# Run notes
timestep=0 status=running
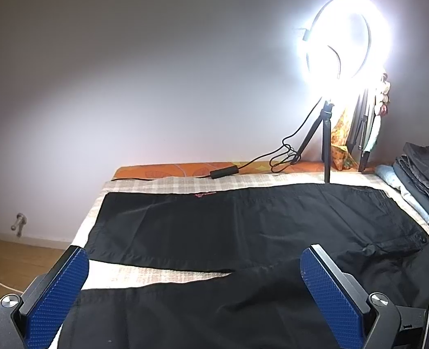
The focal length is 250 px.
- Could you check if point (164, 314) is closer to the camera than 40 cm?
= yes
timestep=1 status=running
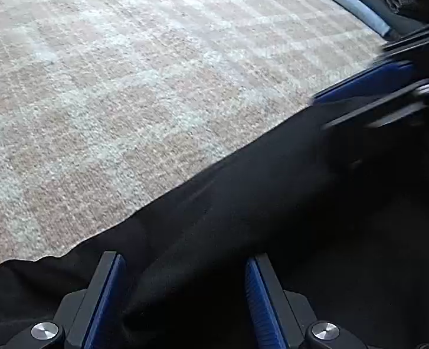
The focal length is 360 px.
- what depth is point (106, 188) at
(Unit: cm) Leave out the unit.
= 14.6
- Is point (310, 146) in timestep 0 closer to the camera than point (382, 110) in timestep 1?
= no
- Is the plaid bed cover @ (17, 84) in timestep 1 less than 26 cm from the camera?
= yes
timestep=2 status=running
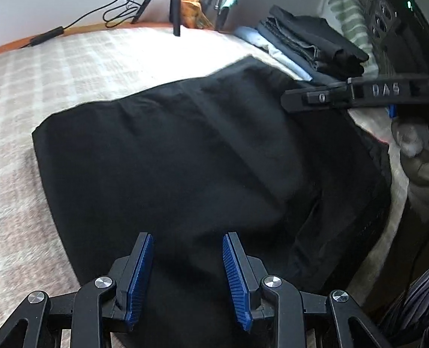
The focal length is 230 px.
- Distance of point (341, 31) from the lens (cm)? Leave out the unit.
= 67.4
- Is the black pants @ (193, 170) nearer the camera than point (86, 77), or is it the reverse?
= black pants @ (193, 170)
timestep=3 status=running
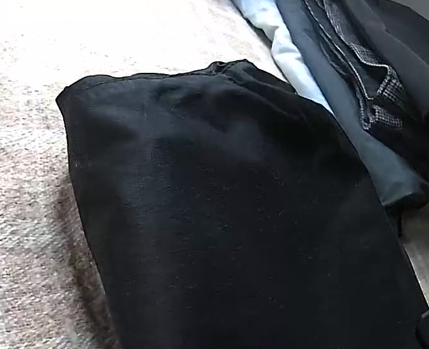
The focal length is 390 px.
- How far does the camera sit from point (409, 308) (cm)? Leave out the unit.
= 17.4
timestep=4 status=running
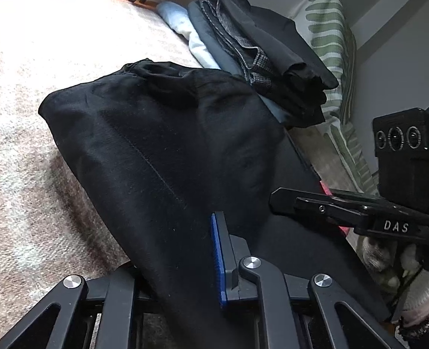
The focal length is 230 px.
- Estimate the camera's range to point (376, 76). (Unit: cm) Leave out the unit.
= 112.3
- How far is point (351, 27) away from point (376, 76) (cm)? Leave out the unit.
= 42.3
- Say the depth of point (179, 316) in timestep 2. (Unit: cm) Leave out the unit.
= 10.0
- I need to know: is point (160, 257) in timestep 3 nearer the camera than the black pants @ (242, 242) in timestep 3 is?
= yes
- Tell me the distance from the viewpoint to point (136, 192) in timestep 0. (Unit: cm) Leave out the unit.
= 54.2
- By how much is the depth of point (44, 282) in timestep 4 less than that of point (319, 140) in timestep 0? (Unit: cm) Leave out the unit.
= 57.7
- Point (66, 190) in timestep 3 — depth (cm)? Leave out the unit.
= 12.7
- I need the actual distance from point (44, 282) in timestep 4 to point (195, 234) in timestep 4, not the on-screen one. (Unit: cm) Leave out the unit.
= 7.6
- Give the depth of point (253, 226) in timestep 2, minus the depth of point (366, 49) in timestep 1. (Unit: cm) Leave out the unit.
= -16.9
